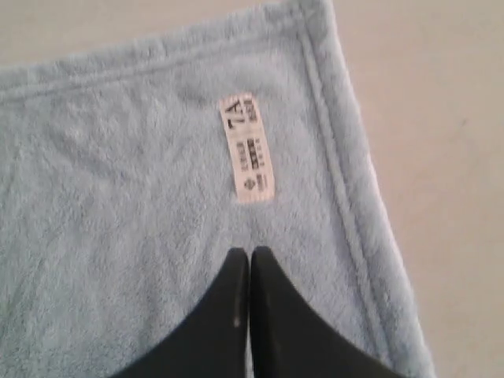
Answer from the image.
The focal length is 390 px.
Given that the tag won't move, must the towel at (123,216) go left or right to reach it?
Right.
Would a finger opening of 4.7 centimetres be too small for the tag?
No.
